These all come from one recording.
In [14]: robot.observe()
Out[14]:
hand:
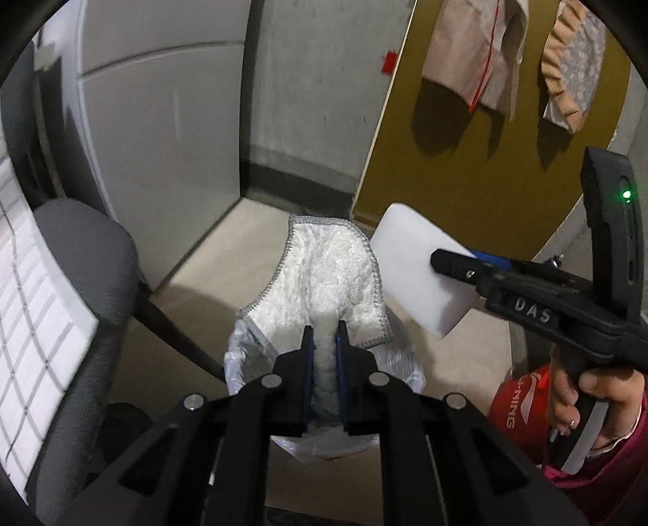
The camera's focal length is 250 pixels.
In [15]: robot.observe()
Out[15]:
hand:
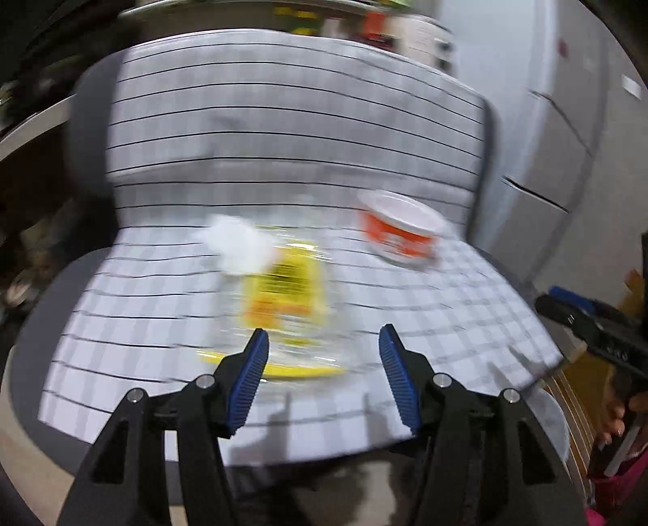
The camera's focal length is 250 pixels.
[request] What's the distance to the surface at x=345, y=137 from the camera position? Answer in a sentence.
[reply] The range from the camera to the surface at x=345, y=137 is 35.9 cm.
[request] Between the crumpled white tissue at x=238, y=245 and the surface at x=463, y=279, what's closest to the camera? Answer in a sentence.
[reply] The nearer to the camera, of the crumpled white tissue at x=238, y=245 and the surface at x=463, y=279, is the crumpled white tissue at x=238, y=245.
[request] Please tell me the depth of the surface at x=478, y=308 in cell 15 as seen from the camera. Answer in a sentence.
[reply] From where the picture was taken, the surface at x=478, y=308 in cell 15 is about 31.6 cm away.
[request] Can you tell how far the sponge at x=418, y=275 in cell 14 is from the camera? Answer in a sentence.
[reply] The sponge at x=418, y=275 in cell 14 lies at roughly 18.9 cm from the camera.
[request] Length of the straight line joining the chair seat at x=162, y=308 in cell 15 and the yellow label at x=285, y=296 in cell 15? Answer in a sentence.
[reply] Taking depth into account, the chair seat at x=162, y=308 in cell 15 and the yellow label at x=285, y=296 in cell 15 are 15.0 cm apart.
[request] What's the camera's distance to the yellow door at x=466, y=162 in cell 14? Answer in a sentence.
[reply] Measured from the camera, the yellow door at x=466, y=162 in cell 14 is 59.2 cm away.
